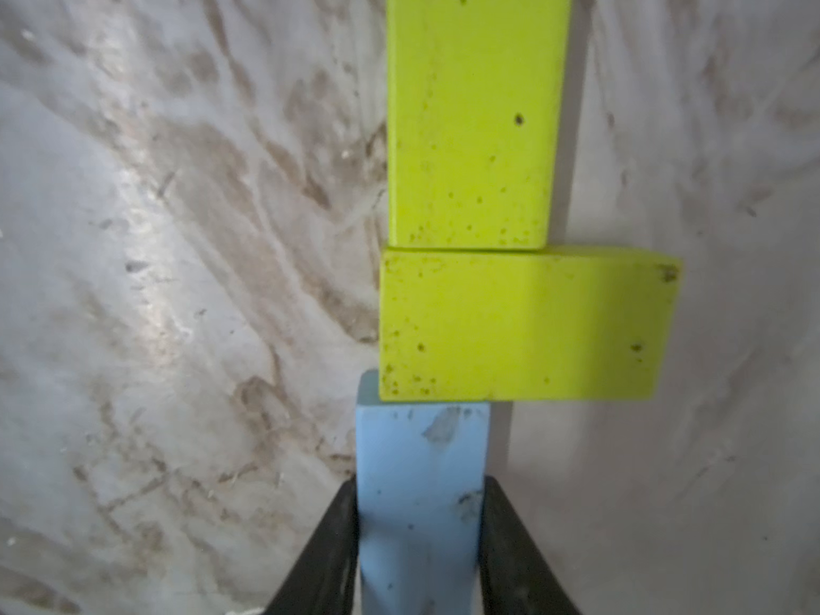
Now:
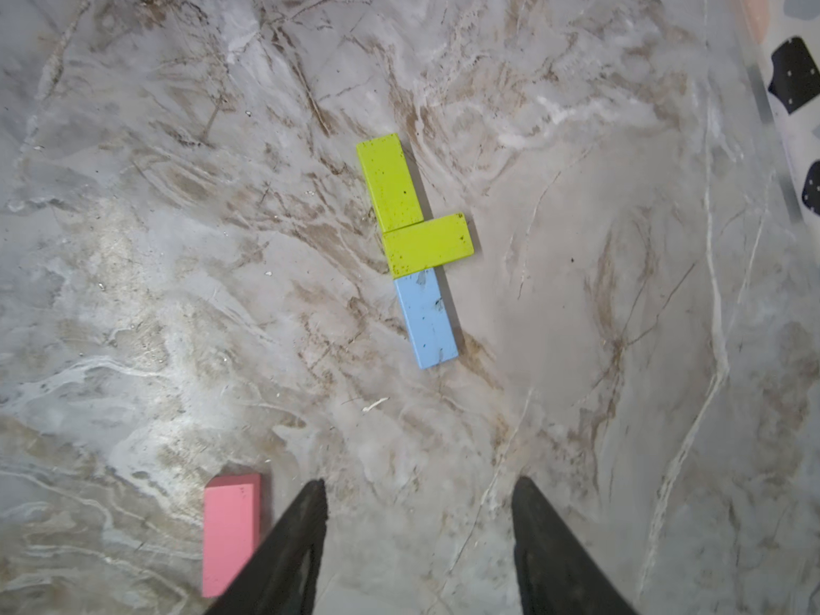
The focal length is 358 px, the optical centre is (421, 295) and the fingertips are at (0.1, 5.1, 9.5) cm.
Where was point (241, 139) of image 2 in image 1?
out of view
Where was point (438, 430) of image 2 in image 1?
out of view
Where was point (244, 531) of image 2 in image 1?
out of view
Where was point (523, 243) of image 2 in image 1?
[765, 379]
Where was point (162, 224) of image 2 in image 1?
out of view
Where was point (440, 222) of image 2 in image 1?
[590, 274]
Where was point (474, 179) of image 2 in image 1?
[741, 149]
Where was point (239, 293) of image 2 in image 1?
out of view
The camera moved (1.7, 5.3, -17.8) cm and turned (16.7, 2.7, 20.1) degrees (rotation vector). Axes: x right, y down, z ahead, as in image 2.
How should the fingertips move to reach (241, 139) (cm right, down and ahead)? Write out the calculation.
In image 1: out of view, so can't triangulate
Depth ≈ 24.4 cm
Right of the camera ≈ -12.3 cm
Down from the camera ≈ -9.9 cm
Offset = (right, down, depth) - fingertips = (-12.3, -9.9, 24.4) - (0.1, 5.1, 9.5) = (-12.4, -15.0, 14.9) cm
Is that point where the fingertips would close? no
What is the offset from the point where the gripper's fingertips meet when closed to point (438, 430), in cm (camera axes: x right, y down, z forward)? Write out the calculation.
In image 1: out of view, so can't triangulate
Depth ≈ 25.7 cm
Right of the camera ≈ 1.3 cm
Down from the camera ≈ 9.1 cm
Offset = (right, down, depth) - fingertips = (1.3, 9.1, 25.7) - (0.1, 5.1, 9.5) = (1.2, 4.0, 16.2) cm
Is that point where the fingertips would close? no
